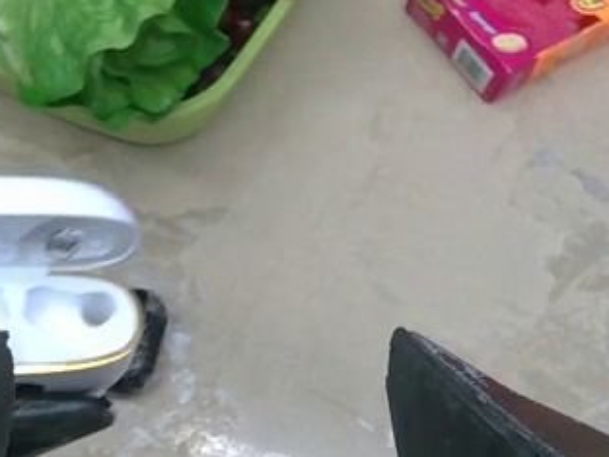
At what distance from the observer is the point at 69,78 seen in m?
0.391

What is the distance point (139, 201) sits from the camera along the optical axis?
20.51 inches

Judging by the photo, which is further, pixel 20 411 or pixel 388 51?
pixel 388 51

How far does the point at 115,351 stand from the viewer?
0.521 feet

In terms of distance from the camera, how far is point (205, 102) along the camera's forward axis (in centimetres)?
46.7

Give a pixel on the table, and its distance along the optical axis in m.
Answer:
[444,226], 0.543 m

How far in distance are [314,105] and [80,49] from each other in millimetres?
222

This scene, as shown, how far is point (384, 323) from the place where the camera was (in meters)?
0.507

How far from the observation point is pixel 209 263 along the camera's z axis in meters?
0.509

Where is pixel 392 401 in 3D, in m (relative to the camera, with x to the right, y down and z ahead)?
(0.016, 0.033, 0.148)

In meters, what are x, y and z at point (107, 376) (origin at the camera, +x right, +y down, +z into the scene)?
(-0.043, 0.032, 0.163)

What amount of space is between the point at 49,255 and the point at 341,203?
1.267ft

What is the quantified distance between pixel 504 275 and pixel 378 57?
19.0 cm

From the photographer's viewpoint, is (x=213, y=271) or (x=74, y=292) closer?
(x=74, y=292)

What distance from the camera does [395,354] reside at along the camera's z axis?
0.146 m

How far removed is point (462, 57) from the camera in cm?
58.5

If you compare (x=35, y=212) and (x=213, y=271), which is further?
(x=213, y=271)

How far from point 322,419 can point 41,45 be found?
0.900ft
